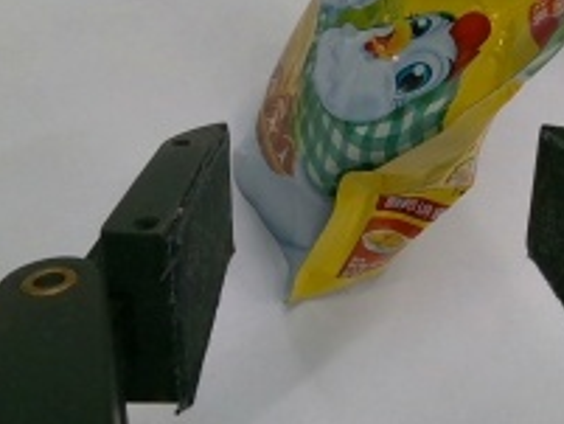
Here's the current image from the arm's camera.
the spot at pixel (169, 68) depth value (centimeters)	21.5
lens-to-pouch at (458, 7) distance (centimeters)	12.9
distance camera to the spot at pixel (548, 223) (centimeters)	10.1
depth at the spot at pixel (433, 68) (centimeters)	13.1
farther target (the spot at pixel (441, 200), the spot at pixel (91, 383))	spot at pixel (441, 200)
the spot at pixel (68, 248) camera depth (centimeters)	17.6
